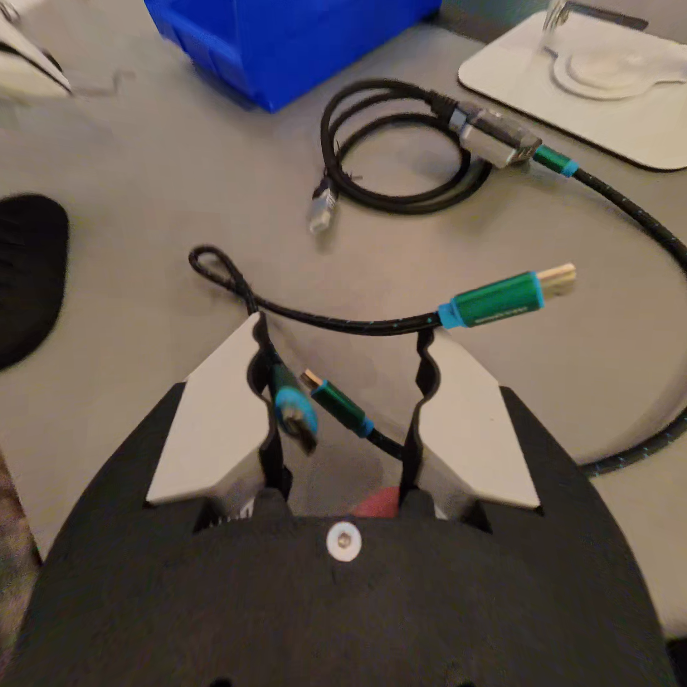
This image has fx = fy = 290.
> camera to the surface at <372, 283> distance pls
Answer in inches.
8.6
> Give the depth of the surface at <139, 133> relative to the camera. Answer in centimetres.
32.4
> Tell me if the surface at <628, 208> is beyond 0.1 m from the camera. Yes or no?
Yes.
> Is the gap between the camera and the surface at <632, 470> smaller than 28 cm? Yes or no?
Yes.
